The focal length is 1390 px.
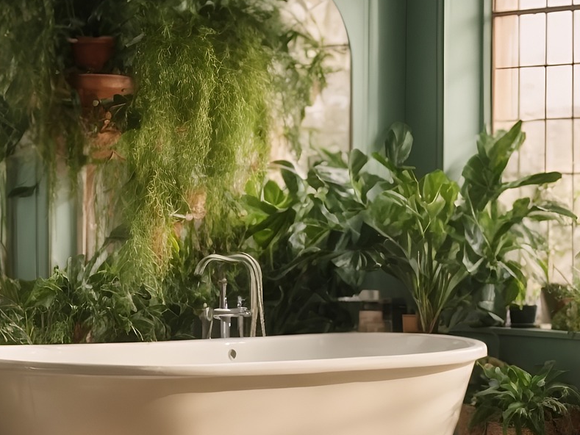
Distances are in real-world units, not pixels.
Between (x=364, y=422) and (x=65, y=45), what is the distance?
1.93 m

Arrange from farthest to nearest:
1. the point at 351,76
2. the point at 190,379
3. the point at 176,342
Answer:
1. the point at 351,76
2. the point at 176,342
3. the point at 190,379

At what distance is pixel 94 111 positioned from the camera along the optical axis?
5.74 m

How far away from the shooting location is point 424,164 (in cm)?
703

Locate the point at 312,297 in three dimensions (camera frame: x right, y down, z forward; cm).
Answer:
(10, 37, 643)

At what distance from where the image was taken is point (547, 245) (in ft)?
21.6

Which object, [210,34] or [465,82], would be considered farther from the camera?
[465,82]

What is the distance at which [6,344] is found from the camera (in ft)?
18.1

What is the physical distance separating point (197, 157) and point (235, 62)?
0.43 metres

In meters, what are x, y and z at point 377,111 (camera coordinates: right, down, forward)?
(0.44, -0.54, 7.03)

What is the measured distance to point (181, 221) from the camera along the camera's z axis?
6.04m

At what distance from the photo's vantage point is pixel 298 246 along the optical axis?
645cm

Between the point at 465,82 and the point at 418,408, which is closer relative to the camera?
the point at 418,408

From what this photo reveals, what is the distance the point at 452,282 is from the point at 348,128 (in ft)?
3.66

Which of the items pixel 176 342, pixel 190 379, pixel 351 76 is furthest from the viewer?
pixel 351 76

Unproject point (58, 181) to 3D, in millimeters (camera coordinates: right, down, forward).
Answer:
(-932, -146, 5789)

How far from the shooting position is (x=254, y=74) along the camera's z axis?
5.88 metres

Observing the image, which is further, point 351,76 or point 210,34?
point 351,76

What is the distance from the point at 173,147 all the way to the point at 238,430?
56.6 inches

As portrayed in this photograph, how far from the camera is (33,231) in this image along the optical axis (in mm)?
6004

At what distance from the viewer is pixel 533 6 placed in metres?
7.00

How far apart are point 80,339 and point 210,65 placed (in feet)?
4.07

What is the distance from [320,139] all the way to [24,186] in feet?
5.40
